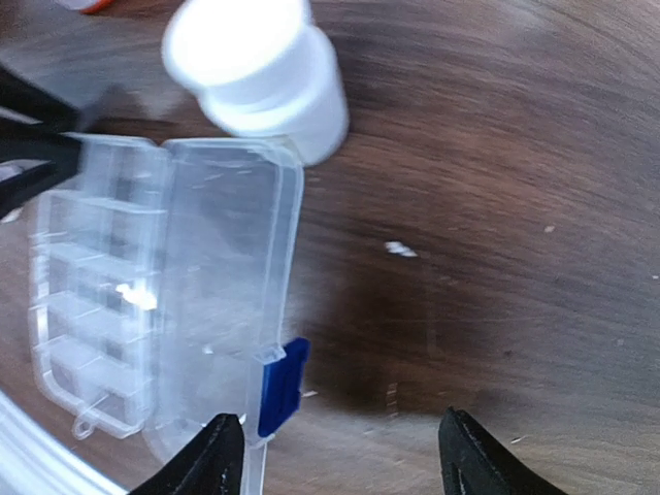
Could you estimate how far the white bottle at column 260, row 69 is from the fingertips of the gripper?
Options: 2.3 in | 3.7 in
3.7 in

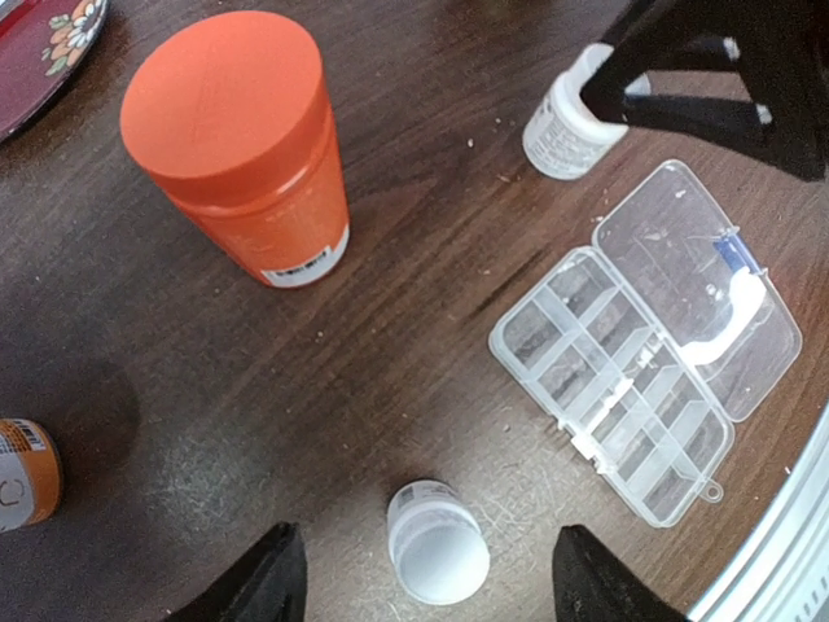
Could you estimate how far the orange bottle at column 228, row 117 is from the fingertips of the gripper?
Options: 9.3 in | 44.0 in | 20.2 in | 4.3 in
4.3 in

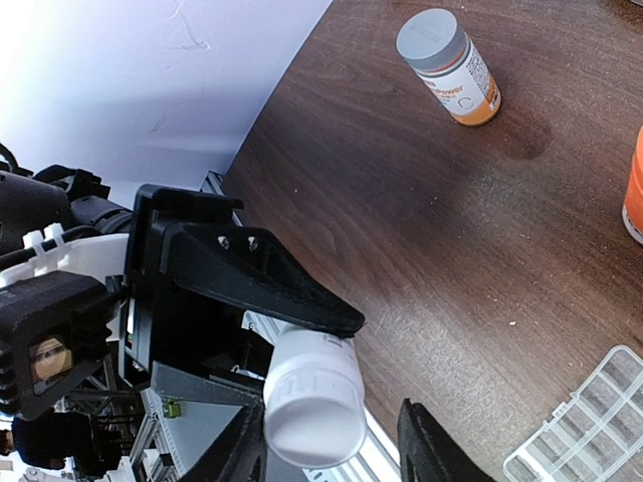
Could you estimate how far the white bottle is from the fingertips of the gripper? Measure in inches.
0.6 in.

